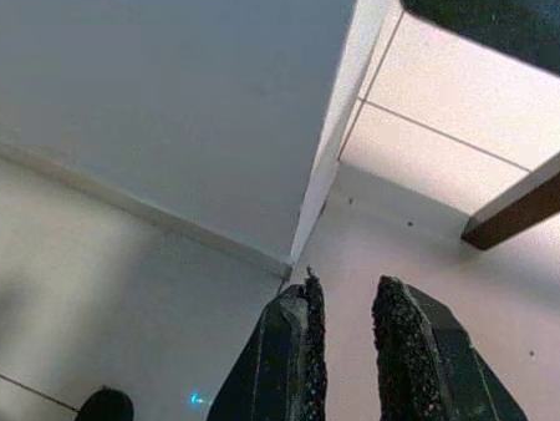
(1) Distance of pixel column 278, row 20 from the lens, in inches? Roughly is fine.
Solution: Approximately 11 in.
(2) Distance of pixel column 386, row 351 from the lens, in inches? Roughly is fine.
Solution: Approximately 3 in.
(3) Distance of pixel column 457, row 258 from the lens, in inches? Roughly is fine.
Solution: Approximately 29 in.
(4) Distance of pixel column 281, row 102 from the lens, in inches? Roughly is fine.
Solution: Approximately 14 in.
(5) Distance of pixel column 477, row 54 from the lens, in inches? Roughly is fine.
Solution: Approximately 33 in.
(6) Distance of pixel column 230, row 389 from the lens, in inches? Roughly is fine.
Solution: Approximately 3 in.
